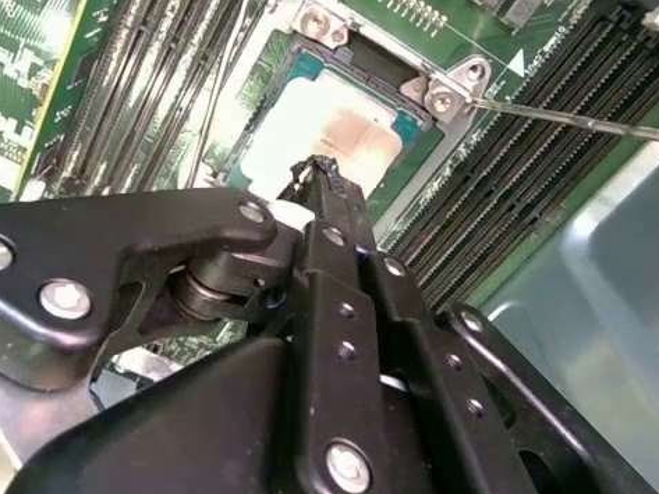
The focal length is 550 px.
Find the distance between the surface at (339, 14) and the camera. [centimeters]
The camera is 16 centimeters from the surface at (339, 14).
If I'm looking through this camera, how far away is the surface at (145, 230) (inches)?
It's roughly 4 inches from the lens.
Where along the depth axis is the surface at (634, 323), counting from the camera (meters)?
It's about 0.17 meters away.
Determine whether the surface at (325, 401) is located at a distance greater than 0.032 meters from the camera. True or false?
True.
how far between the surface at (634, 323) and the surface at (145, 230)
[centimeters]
Straight line: 14 centimeters.
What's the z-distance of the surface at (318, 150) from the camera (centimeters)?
Approximately 18 centimeters.
